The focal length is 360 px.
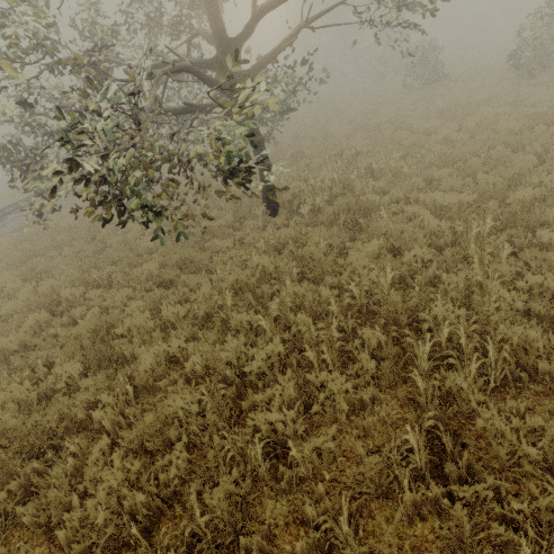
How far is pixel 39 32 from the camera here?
4.92 m

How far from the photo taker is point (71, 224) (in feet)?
48.1

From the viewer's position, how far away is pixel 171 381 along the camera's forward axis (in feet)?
18.2

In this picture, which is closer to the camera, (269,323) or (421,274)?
(269,323)

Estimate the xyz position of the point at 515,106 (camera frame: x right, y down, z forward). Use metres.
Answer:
(9.53, -6.87, 14.00)

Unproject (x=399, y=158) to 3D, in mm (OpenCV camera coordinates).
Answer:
(3833, -3767, 11072)

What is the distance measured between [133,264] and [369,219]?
20.2ft

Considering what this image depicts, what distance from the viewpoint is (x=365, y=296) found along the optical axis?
568 cm

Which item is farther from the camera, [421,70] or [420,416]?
[421,70]

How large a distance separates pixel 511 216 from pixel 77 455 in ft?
25.3

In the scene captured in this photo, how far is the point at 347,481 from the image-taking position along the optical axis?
139 inches

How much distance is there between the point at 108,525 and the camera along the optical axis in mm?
3664

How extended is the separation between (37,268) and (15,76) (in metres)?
6.93

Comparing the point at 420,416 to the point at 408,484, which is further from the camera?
the point at 420,416

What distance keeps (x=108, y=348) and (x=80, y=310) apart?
7.36ft

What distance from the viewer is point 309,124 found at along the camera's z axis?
21.9 m

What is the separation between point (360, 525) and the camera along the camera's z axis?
11.4 feet

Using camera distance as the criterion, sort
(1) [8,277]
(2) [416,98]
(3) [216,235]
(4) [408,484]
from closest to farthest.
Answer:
(4) [408,484] < (3) [216,235] < (1) [8,277] < (2) [416,98]

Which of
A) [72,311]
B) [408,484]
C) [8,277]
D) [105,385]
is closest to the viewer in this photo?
[408,484]

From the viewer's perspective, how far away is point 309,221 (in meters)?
9.25

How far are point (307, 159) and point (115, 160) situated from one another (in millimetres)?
10875
